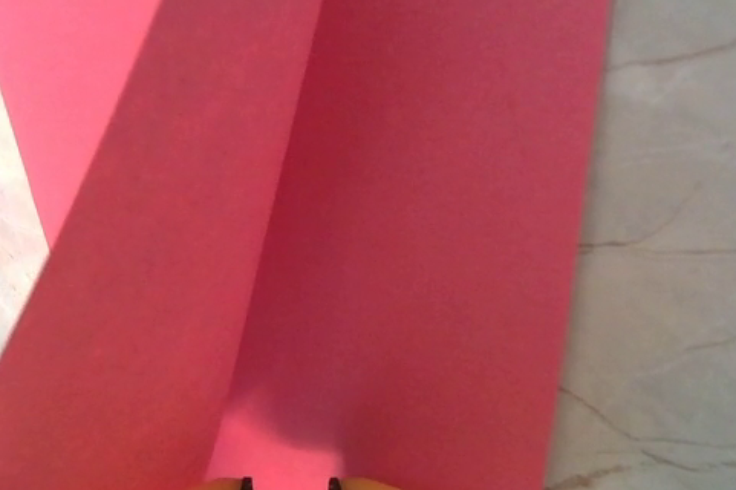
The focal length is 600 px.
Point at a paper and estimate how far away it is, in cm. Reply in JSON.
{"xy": [395, 354], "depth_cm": 7.6}
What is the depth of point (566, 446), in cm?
7.3
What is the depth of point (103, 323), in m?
0.066
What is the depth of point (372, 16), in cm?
6.0
